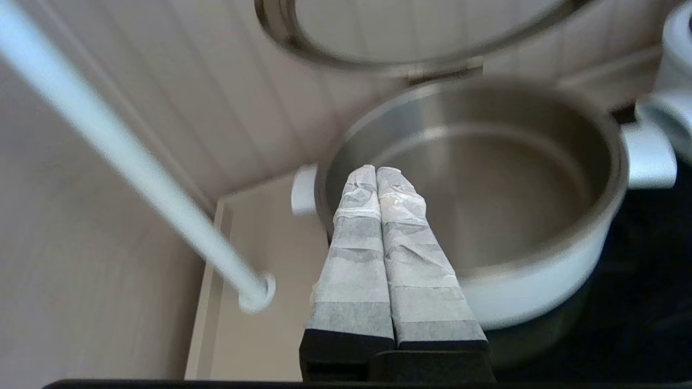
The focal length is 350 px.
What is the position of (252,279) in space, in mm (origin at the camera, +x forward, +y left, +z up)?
(459, 123, -104)

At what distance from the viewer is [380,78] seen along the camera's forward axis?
54.4 centimetres

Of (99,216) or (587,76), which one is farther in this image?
(587,76)

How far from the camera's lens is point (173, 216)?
35.6 cm

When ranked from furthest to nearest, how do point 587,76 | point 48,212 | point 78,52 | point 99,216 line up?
point 587,76 → point 78,52 → point 99,216 → point 48,212

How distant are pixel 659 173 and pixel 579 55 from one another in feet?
1.075

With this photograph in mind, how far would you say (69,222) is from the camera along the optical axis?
14.43 inches

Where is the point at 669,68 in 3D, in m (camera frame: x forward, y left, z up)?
(0.418, -0.381, 0.155)

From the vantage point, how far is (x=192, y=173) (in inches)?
24.08

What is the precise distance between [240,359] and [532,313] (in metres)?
0.332

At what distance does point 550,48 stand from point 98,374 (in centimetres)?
73.6

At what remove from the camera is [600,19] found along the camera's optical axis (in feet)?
1.761

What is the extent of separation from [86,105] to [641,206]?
1.906 feet

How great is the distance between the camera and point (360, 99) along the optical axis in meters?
0.564

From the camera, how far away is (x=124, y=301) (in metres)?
0.399

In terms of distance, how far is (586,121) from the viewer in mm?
384

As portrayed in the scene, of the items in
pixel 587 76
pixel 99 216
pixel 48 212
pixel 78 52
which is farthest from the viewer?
pixel 587 76

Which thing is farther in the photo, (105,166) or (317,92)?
(317,92)

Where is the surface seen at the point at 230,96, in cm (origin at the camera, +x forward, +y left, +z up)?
(53.5, 17.8, 15.5)

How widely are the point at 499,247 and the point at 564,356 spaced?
4.82 inches

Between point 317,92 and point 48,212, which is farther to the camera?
point 317,92

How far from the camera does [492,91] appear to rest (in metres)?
0.480

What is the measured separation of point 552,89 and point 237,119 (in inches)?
17.44
